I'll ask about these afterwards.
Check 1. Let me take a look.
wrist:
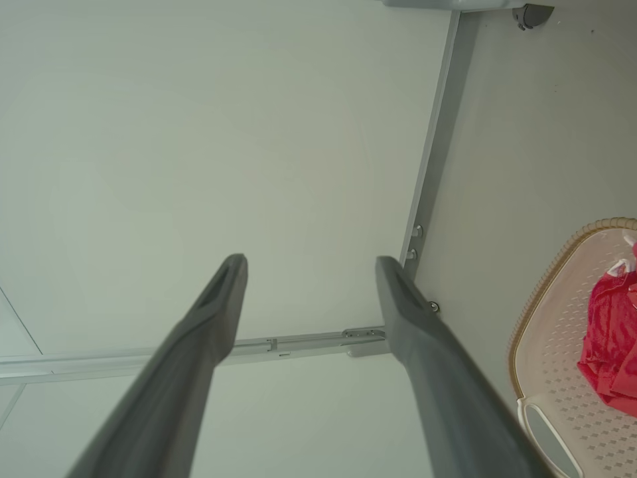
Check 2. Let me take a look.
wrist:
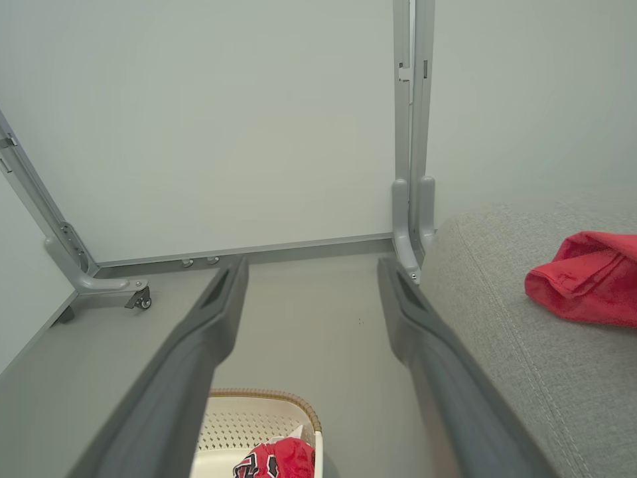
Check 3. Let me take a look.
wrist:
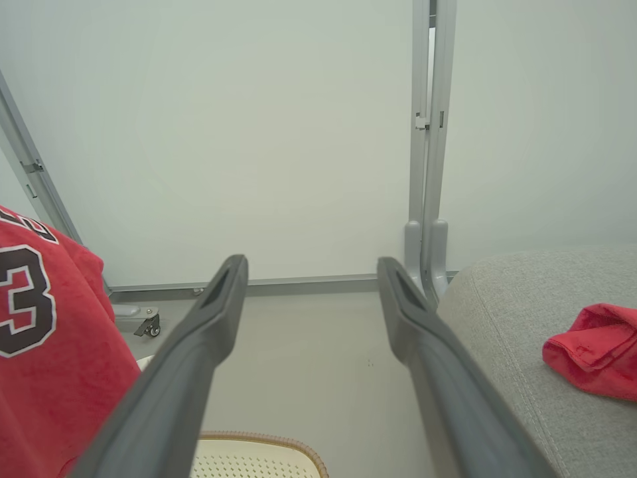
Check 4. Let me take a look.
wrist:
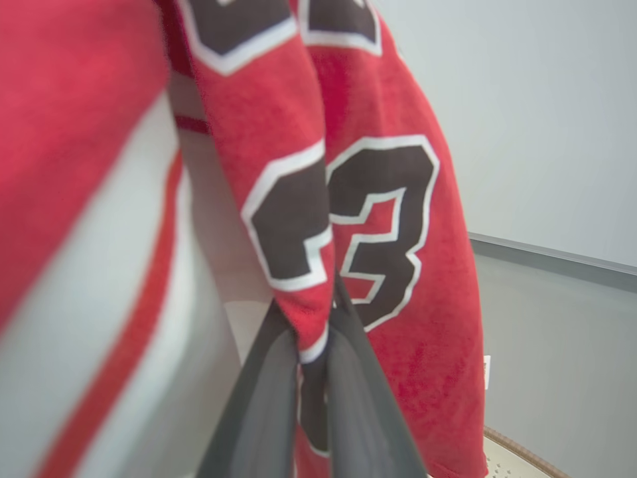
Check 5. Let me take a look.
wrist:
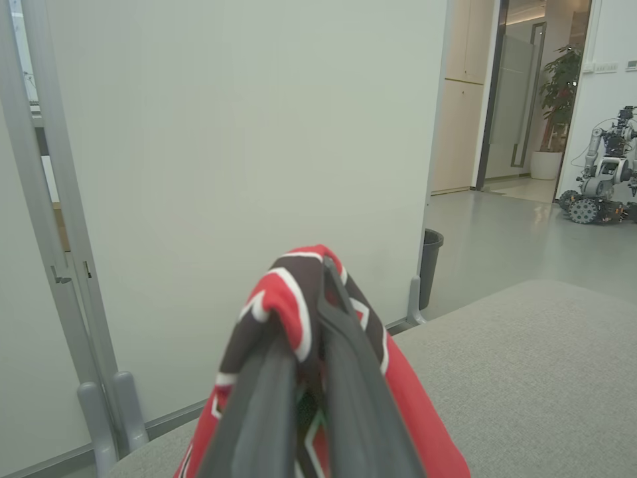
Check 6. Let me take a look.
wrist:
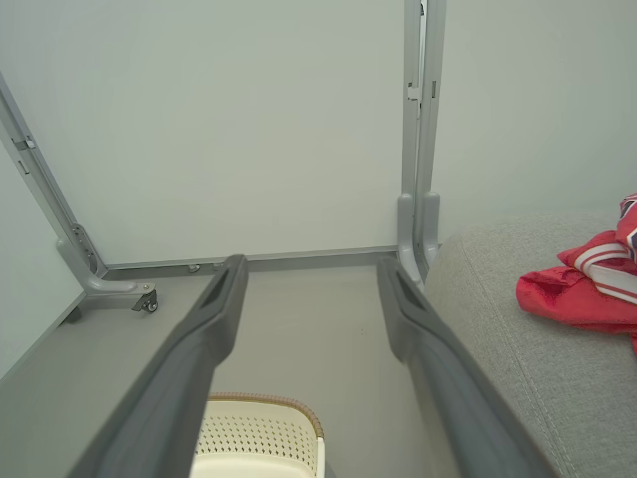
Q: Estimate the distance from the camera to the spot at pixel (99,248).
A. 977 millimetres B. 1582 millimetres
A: A
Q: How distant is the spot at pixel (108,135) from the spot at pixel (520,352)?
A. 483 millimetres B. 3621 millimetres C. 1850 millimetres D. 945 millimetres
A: D
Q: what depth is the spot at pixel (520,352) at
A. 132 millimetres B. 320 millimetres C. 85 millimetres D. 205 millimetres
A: B
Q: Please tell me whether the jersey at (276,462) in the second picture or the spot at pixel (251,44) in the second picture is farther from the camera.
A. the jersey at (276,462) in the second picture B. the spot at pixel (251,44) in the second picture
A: B
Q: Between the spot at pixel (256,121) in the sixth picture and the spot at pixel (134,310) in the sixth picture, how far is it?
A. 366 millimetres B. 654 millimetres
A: B
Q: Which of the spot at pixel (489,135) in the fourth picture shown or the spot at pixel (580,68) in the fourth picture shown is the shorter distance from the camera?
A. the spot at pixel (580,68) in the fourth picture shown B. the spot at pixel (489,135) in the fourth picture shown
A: A
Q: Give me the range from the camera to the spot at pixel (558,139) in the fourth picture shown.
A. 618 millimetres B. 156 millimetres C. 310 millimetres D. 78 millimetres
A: A
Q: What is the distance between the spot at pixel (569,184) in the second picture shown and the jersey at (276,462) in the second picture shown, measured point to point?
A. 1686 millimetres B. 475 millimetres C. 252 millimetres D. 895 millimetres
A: D
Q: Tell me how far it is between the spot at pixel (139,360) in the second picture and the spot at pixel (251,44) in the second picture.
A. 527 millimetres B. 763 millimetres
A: B
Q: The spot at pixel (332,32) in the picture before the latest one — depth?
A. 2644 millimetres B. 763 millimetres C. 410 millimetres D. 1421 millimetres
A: B
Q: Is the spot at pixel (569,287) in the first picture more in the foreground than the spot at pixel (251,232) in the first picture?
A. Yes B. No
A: A
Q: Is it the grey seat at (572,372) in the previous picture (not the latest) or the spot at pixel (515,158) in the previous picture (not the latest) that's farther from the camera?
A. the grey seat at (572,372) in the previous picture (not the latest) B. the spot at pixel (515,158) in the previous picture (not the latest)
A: B
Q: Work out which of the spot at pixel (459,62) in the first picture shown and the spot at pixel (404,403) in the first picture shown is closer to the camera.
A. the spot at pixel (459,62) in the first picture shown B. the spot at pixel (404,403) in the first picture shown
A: A
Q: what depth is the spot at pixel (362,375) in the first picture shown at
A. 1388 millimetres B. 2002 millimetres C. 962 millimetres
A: C
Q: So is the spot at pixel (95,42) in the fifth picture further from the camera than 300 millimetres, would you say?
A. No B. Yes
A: B
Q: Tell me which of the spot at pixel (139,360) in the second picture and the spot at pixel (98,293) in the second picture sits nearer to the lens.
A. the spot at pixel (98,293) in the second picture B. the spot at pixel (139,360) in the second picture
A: B
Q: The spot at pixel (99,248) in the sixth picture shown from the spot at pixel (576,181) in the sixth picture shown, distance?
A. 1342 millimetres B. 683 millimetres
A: A
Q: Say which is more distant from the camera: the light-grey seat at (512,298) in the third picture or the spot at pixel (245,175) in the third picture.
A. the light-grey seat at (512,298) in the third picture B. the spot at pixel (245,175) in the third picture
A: B
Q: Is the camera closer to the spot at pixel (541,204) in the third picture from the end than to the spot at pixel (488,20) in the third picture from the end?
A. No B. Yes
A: A
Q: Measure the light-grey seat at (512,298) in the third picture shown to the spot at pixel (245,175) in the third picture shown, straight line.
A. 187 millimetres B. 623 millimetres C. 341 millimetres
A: B
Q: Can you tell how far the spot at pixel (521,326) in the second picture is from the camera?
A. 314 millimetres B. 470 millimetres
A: A
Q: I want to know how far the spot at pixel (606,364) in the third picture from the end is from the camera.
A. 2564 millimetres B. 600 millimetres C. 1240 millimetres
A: B
